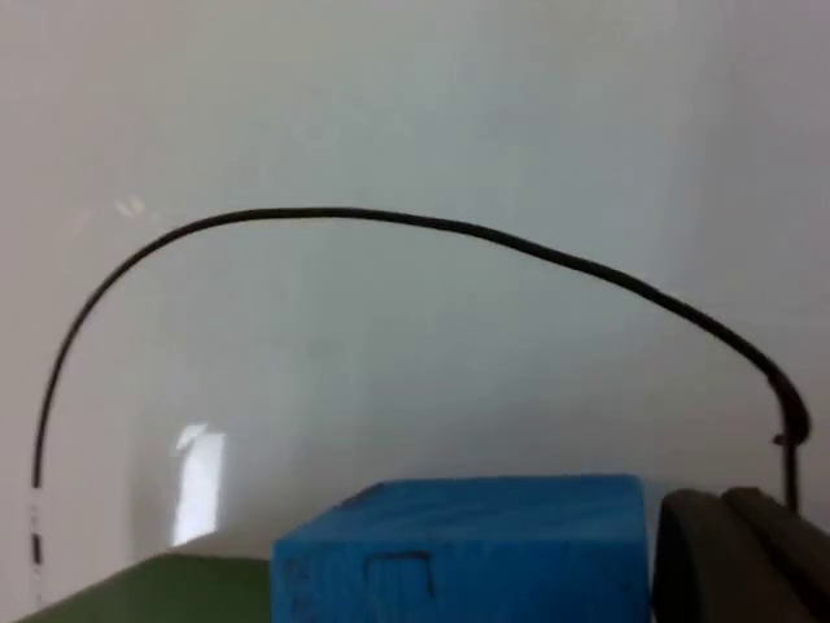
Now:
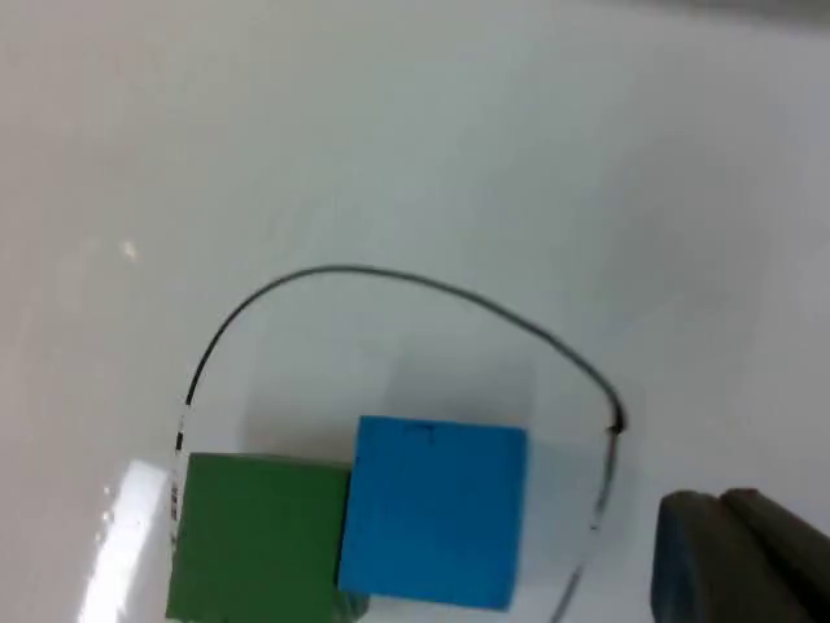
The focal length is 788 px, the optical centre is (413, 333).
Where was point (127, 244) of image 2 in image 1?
out of view
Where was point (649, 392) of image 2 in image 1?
out of view
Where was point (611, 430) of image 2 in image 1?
[784, 440]
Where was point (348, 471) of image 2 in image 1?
out of view
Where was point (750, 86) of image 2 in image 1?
out of view
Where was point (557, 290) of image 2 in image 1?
[632, 186]
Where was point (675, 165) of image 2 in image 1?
out of view
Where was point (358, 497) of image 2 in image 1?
out of view
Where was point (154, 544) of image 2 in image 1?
out of view
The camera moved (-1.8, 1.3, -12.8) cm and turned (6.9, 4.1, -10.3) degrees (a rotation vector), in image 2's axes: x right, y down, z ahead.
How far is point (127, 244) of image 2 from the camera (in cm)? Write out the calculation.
Match in image 1: out of view, so can't triangulate
Estimated depth ~ 31.5 cm
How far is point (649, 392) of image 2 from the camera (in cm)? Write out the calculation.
Match in image 1: out of view, so can't triangulate
Estimated depth ~ 26.7 cm
